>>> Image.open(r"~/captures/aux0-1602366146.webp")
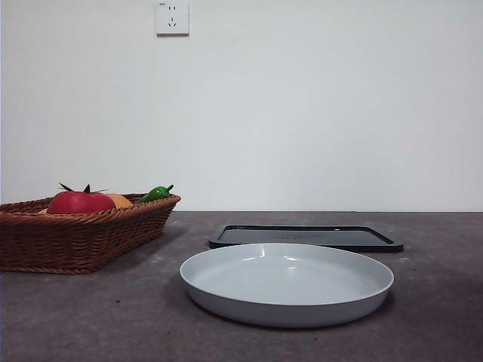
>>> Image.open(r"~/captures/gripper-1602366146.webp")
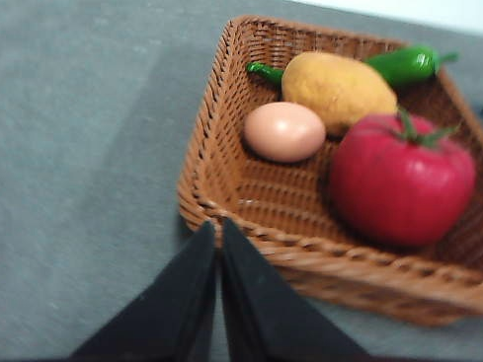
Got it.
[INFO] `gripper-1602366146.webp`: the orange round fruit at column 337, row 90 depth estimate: 34 centimetres.
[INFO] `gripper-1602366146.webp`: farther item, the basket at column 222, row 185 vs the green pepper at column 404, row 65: The green pepper.
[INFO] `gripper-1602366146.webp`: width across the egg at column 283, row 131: 6 centimetres.
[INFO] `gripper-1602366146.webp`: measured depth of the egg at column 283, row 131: 31 centimetres.
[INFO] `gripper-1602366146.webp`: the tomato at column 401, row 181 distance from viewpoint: 24 centimetres.
